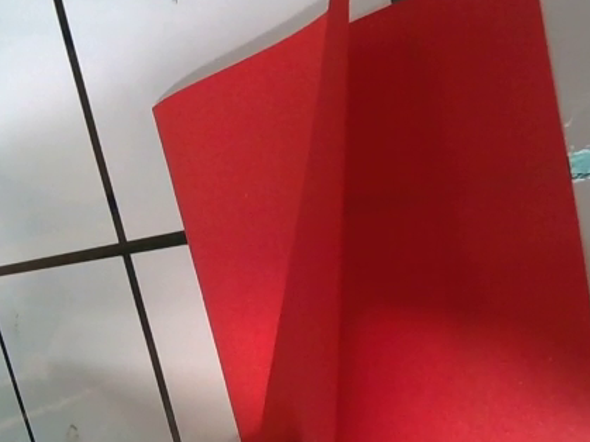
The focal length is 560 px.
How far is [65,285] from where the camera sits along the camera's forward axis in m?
0.191

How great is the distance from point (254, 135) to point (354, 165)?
0.028 meters

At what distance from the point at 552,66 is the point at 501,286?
3.9cm

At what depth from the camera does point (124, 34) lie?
0.494 ft

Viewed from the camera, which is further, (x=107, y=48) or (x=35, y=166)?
(x=35, y=166)

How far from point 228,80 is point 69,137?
0.067 meters

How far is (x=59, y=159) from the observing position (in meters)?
0.178

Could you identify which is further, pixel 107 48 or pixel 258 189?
pixel 107 48

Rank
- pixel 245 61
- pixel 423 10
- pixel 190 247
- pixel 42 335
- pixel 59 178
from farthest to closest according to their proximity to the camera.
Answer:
pixel 42 335 > pixel 59 178 > pixel 190 247 > pixel 245 61 > pixel 423 10

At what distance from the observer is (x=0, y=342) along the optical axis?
228mm

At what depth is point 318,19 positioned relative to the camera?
0.389 ft

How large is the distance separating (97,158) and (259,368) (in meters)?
0.080

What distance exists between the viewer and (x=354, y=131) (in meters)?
0.116

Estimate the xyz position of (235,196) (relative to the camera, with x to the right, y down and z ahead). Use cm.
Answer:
(-1.5, -0.6, 14.0)

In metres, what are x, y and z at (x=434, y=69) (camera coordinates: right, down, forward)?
(0.025, -0.028, 0.106)

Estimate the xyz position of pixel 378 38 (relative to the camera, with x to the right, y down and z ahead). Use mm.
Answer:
(16, -35, 111)

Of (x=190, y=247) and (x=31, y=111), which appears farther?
(x=31, y=111)

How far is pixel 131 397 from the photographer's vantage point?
0.598 feet

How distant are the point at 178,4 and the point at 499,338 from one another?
106mm

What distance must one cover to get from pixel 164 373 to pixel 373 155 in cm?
10.0

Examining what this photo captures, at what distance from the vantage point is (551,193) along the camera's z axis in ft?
0.324

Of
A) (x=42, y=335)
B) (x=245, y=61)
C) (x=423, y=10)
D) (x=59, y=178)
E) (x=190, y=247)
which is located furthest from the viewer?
(x=42, y=335)

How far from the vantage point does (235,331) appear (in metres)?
0.149
